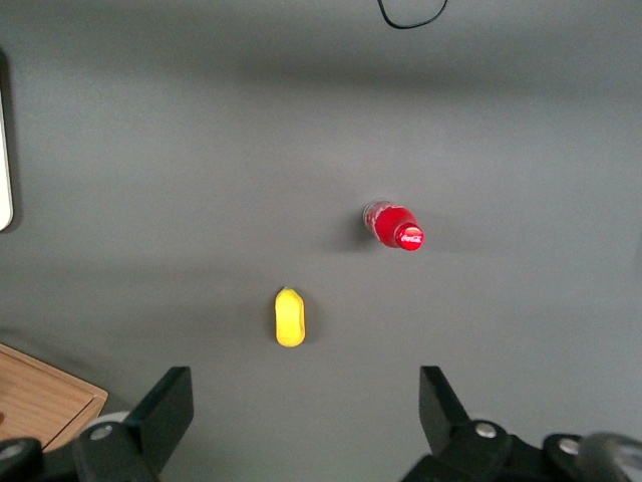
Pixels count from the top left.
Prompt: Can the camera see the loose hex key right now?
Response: no

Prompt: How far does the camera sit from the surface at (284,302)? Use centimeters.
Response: 57.2 cm

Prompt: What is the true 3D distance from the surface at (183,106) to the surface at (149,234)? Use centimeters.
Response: 19.1 cm

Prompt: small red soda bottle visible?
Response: yes

